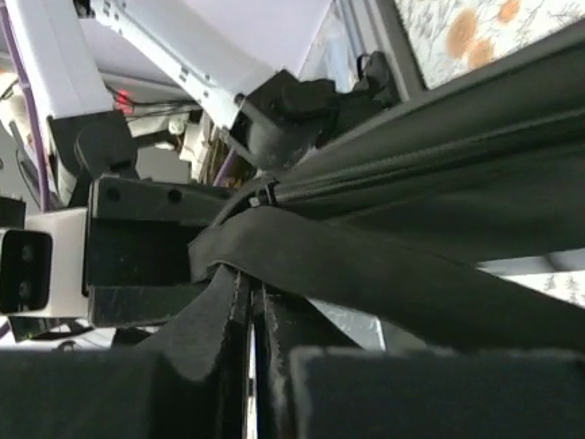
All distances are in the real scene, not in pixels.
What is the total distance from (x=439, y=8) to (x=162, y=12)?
0.255 meters

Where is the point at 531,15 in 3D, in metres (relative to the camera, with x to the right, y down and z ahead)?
(0.165, -0.141, 0.366)

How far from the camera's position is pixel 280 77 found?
18.80 inches

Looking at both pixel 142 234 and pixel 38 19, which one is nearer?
pixel 142 234

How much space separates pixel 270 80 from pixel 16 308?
0.303 metres

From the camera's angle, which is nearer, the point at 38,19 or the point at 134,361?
the point at 134,361

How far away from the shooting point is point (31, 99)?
1.365 feet

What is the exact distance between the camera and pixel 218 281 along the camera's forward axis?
110 millimetres

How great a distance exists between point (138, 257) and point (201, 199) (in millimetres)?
49

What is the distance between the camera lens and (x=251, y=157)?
0.493 m

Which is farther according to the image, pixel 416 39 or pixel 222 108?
pixel 416 39

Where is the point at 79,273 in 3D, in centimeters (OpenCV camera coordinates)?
(-11.4, 2.9, 27.6)

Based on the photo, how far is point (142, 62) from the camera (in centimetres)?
76.5

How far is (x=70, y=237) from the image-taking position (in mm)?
279

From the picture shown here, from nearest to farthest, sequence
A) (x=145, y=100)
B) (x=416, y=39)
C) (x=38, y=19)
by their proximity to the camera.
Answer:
1. (x=38, y=19)
2. (x=416, y=39)
3. (x=145, y=100)

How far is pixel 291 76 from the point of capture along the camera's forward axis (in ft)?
1.581

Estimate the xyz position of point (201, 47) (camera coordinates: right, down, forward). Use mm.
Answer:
(-83, -158, 474)

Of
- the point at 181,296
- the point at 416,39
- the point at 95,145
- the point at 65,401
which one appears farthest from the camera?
the point at 416,39

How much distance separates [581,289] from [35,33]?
433 millimetres

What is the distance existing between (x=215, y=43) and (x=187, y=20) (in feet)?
0.118

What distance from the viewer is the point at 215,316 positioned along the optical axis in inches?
3.56

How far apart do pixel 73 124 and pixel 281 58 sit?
1.636 feet

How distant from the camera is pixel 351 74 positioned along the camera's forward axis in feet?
2.078
